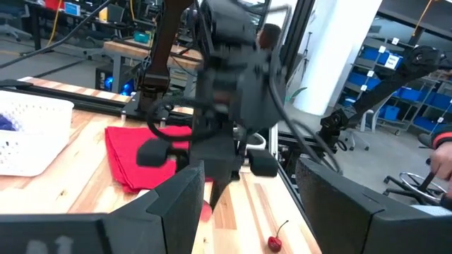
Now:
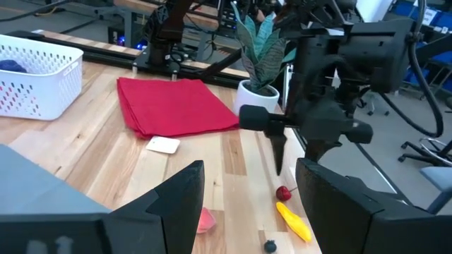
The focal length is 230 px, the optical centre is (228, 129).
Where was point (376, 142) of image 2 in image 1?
[359, 177]
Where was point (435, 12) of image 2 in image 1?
[397, 58]
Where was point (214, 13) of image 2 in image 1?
[200, 57]
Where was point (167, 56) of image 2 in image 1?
[156, 104]
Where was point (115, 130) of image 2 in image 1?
[101, 185]
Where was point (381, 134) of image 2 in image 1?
[364, 169]
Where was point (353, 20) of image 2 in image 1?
moved
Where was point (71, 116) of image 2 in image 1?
[56, 171]
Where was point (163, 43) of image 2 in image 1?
[152, 92]
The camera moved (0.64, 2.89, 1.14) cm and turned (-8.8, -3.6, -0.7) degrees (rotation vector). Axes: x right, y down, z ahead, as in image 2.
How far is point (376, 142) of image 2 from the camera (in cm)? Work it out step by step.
In image 1: (359, 177)
Lens distortion: small
With the camera's turn undone = (359, 177) rotated by (8.8, 3.6, 0.7) degrees = (375, 144)
Disparity in y = 144 - 142 = 2 px, too small to triangulate
Depth by eye ≈ 262.7 cm
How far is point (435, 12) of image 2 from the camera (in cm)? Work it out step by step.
In image 1: (397, 58)
Lens distortion: small
With the camera's turn undone = (397, 58) rotated by (8.8, 3.6, 0.7) degrees = (434, 14)
Disparity in y = 14 - 12 = 2 px, too small to triangulate
Depth by eye ≈ 391.4 cm
